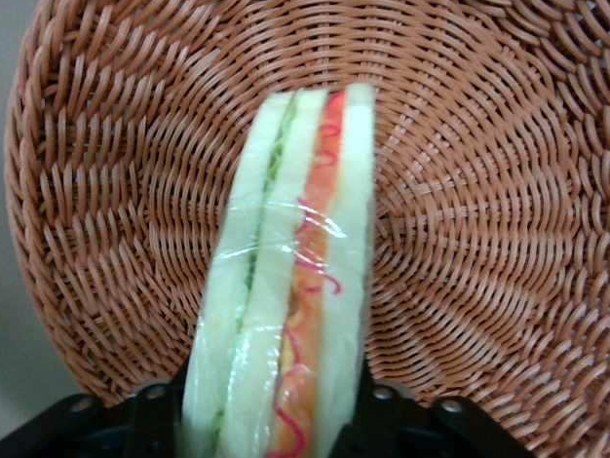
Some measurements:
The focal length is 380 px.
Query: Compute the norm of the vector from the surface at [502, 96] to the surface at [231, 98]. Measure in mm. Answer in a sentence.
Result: Measured in 3D, the distance from the surface at [502, 96] to the surface at [231, 98] is 123 mm.
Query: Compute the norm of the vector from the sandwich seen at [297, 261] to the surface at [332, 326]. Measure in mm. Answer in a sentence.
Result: Measured in 3D, the distance from the sandwich seen at [297, 261] to the surface at [332, 326] is 22 mm.
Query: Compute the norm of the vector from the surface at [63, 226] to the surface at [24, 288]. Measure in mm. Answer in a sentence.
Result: Measured in 3D, the distance from the surface at [63, 226] to the surface at [24, 288] is 90 mm.
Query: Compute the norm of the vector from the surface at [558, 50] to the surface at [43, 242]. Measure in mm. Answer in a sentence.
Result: Measured in 3D, the distance from the surface at [558, 50] to the surface at [43, 242] is 238 mm.
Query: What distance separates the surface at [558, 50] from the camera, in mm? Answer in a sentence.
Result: From the lens, the surface at [558, 50] is about 154 mm away.
